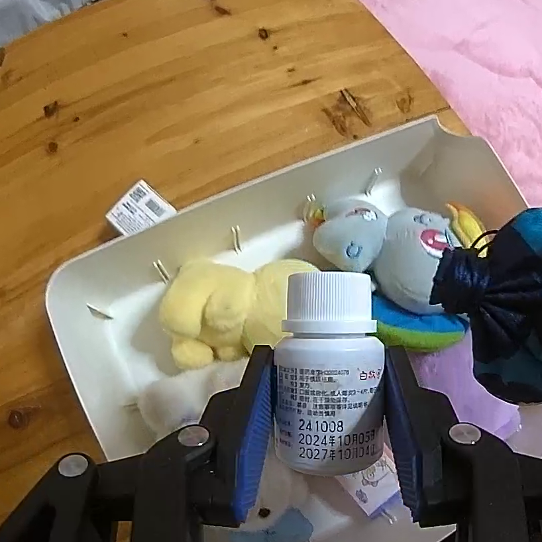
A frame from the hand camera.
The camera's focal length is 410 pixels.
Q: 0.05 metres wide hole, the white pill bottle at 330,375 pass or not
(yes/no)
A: Yes.
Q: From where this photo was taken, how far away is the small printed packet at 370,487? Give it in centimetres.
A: 23.3 centimetres from the camera.
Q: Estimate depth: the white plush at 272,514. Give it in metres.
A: Depth: 0.193 metres.
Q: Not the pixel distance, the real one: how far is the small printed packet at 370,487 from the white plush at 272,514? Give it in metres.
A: That's roughly 0.072 metres.
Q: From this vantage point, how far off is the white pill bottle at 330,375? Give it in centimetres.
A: The camera is 10.1 centimetres from the white pill bottle at 330,375.
